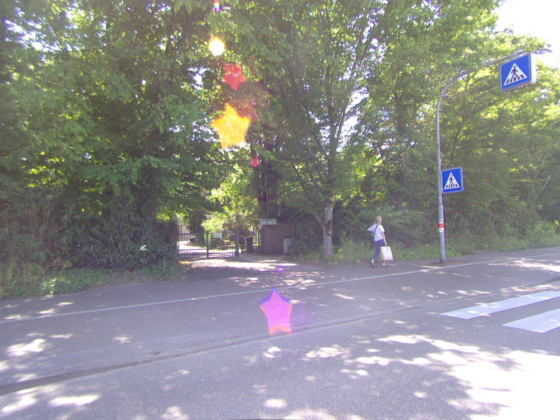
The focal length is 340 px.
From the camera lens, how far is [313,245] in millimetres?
14009

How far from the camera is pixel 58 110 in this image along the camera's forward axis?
7741mm

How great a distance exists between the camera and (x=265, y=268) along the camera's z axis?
10551mm

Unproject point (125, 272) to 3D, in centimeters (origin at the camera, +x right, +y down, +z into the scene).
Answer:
(-386, 149, 844)

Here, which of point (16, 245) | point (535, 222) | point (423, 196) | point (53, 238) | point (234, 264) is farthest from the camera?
point (535, 222)

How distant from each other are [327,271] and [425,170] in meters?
9.81

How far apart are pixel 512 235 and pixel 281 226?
12294mm

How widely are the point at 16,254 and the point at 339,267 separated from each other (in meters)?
8.65

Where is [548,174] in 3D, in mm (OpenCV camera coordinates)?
(20352, -2555, 27012)

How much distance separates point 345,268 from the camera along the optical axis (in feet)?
34.2

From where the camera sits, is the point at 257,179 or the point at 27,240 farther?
the point at 257,179

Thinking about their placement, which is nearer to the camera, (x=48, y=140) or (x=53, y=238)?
(x=48, y=140)

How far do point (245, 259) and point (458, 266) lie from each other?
286 inches

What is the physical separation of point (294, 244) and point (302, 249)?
616 mm

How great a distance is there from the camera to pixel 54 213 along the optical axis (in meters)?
8.82

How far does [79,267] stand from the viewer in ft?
28.1

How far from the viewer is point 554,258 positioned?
12.8 m

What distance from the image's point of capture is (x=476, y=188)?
17672 mm

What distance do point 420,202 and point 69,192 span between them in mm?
15348

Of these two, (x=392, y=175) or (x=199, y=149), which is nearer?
(x=199, y=149)

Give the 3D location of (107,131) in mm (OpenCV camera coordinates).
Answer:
(-5597, -2436, 10985)

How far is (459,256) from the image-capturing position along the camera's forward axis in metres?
13.2

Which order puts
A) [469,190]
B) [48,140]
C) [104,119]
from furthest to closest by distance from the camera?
[469,190], [104,119], [48,140]
